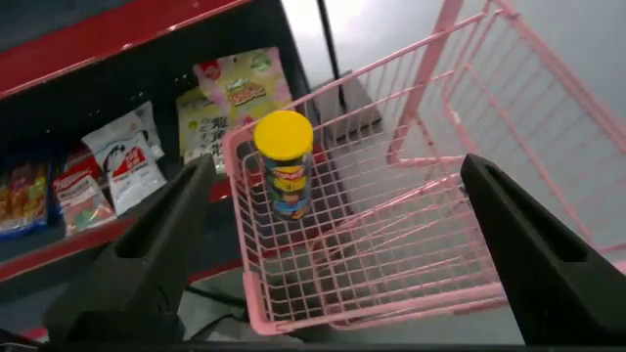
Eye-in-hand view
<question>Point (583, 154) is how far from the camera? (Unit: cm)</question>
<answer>112.5</answer>
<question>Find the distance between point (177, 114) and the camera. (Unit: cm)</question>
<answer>83.9</answer>
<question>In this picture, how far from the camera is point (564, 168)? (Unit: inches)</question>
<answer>44.3</answer>
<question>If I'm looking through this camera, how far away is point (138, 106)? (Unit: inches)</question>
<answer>33.9</answer>
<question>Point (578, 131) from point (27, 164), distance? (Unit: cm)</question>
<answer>171.9</answer>
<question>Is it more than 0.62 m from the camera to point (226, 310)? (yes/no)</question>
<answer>yes</answer>
